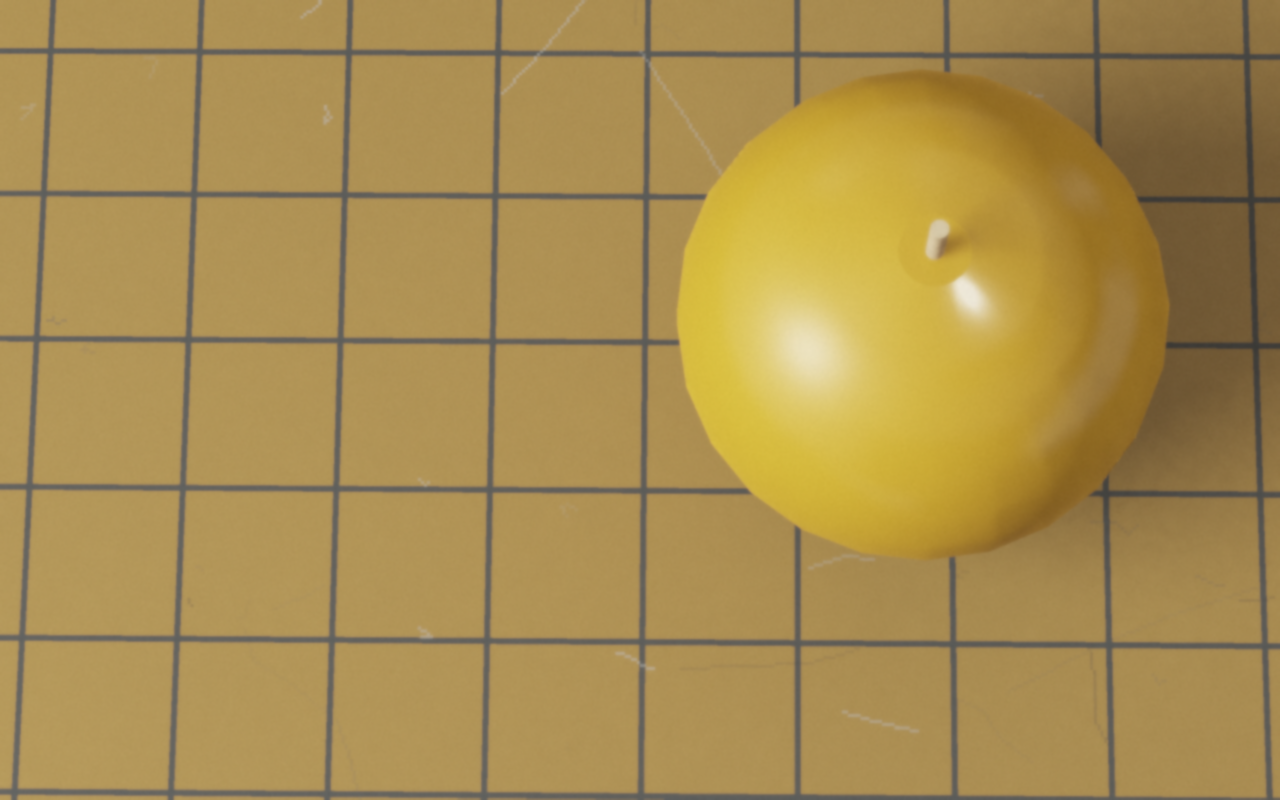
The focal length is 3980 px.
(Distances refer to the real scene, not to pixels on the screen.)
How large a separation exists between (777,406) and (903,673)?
0.204ft

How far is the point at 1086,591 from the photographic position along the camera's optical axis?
1.940 ft

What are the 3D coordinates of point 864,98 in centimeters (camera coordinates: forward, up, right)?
(55.4, 4.2, 3.1)

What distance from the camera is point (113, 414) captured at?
1.968ft

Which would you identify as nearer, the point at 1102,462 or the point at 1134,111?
the point at 1102,462

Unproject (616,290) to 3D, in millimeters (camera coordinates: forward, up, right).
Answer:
(604, 17, -4)

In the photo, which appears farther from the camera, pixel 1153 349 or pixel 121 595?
pixel 121 595

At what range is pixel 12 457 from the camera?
598 mm

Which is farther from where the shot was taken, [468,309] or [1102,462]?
[468,309]

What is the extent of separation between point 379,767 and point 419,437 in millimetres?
50

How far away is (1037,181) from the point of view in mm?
544

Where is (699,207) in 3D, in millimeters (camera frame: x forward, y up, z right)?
(607, 29, 9)

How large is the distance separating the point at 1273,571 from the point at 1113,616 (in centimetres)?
2.5

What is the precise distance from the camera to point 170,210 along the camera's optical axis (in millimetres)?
608

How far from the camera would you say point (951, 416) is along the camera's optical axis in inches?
21.18

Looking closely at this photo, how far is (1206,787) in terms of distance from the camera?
58.4 centimetres

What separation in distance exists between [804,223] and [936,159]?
0.066 ft

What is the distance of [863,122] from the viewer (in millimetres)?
549

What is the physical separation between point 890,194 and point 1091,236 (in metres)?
0.028

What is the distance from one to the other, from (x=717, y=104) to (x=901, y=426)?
90 millimetres

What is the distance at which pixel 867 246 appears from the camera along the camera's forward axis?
21.22 inches
